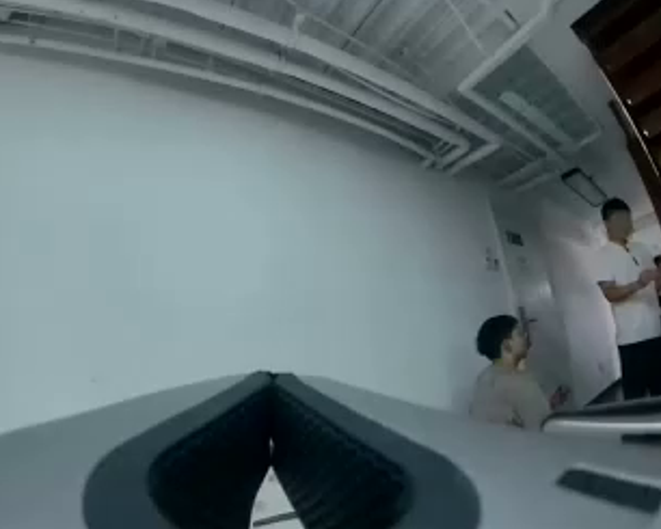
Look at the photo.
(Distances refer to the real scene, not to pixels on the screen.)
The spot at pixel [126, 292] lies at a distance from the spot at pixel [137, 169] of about 539 millimeters.
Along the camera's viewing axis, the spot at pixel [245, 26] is 1162 millimeters out.
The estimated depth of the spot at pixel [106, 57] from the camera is 1101 millimeters.
